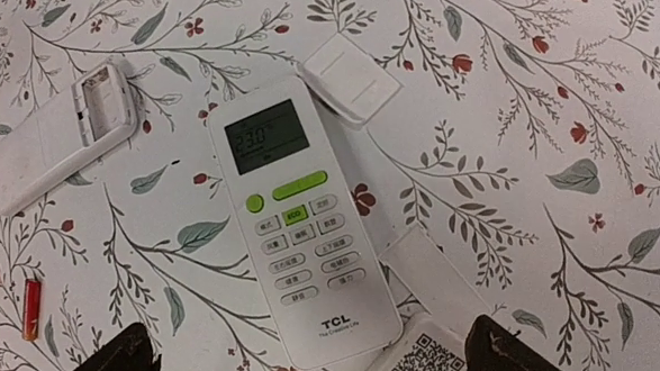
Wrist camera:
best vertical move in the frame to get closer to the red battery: down
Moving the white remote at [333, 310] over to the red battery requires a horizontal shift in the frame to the left.
